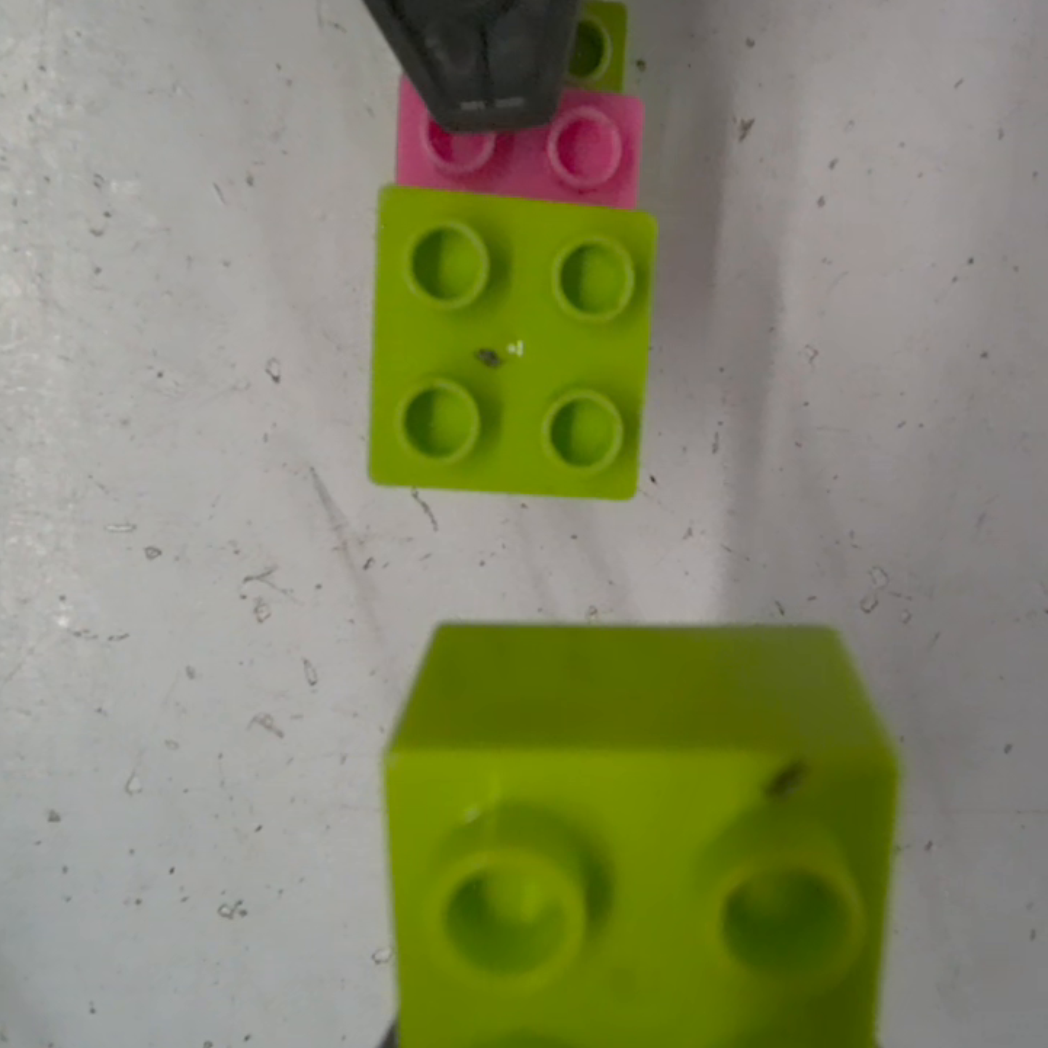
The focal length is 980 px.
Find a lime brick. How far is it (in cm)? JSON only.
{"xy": [509, 324], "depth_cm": 11.7}
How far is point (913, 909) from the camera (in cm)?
20.4
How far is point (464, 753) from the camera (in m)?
0.060
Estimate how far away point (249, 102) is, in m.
0.156
